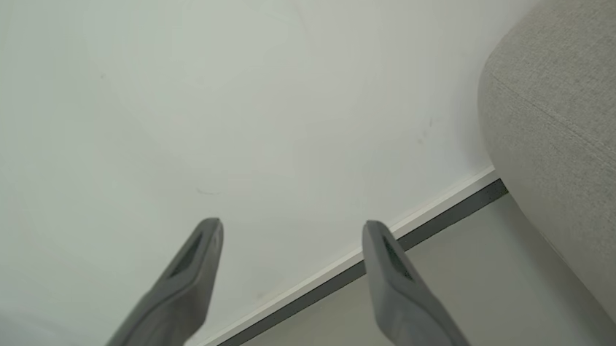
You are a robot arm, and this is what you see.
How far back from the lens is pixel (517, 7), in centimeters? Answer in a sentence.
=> The camera sees pixel (517, 7) at a depth of 50 centimeters.
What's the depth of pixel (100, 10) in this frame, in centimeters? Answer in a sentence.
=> Pixel (100, 10) has a depth from the camera of 49 centimeters.
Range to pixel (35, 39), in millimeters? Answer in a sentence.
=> The distance from the camera to pixel (35, 39) is 504 millimeters.
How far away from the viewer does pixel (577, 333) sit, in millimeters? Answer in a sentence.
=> From the lens, pixel (577, 333) is about 438 millimeters away.
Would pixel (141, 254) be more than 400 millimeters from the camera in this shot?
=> Yes.
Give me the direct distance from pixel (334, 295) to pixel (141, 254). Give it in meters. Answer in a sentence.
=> The estimated distance from pixel (141, 254) to pixel (334, 295) is 0.42 meters.
